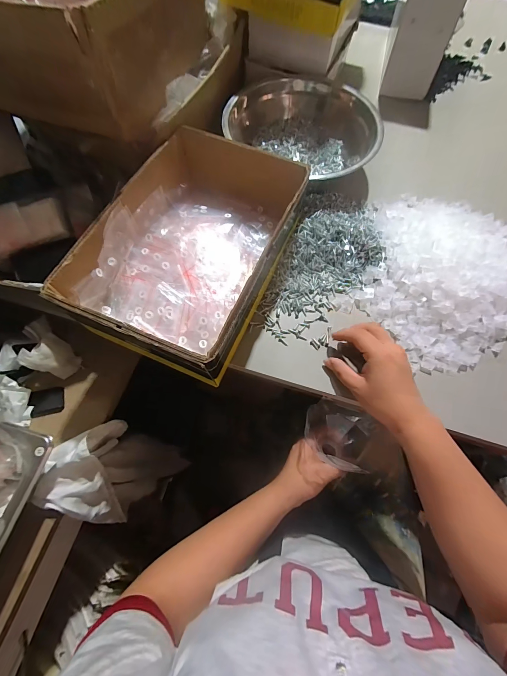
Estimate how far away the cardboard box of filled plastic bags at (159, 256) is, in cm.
37.7
